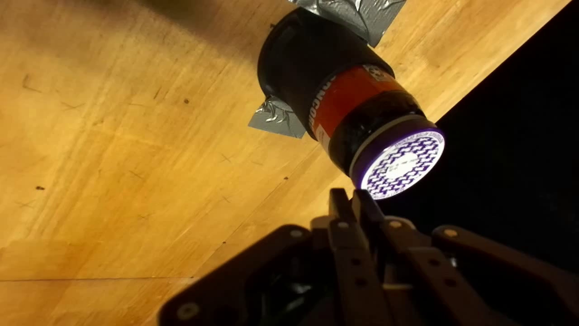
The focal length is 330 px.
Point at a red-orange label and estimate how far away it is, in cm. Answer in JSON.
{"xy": [363, 82], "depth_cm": 22.0}
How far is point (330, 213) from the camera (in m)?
0.150
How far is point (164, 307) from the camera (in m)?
0.086
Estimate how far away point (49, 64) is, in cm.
21.6
